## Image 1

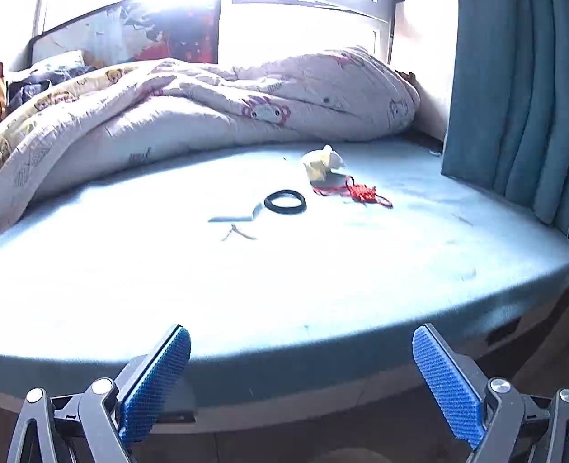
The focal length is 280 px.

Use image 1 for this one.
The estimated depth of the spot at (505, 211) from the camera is 354 millimeters.
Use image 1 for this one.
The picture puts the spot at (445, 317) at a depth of 180 millimeters.
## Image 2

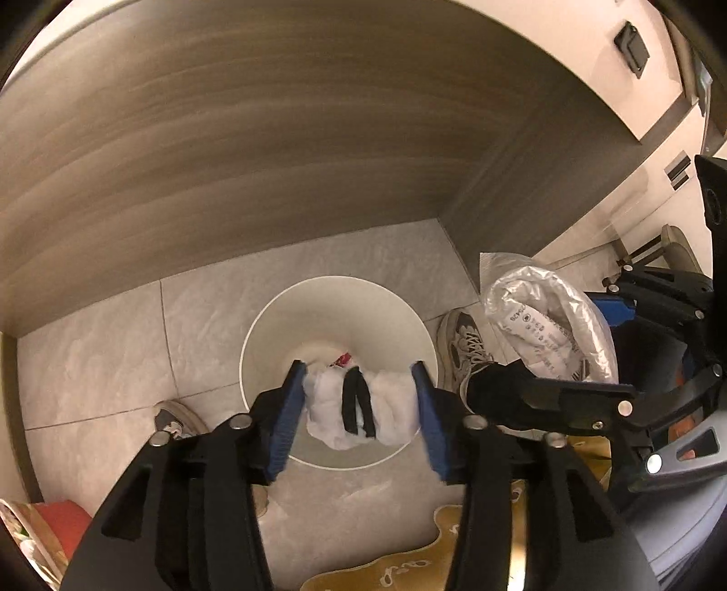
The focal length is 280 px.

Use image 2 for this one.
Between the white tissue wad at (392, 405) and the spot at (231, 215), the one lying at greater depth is the spot at (231, 215).
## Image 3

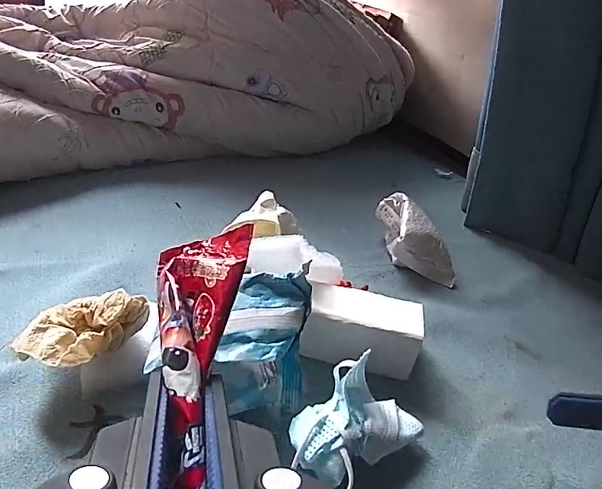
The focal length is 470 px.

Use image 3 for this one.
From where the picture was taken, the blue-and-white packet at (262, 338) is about 217 millimeters away.
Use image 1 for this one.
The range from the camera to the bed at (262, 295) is 201 millimeters.
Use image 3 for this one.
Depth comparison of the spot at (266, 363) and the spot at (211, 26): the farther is the spot at (211, 26).
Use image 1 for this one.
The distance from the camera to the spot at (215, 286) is 208 millimeters.
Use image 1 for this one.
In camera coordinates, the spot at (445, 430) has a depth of 652 millimeters.
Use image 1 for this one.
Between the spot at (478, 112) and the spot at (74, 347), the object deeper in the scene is the spot at (478, 112).
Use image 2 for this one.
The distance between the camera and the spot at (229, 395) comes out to 507 millimeters.
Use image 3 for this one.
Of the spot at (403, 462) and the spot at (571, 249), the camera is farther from the spot at (571, 249).
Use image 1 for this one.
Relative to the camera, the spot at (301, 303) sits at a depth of 194 millimeters.
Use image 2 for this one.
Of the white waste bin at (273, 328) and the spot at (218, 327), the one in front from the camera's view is the white waste bin at (273, 328).
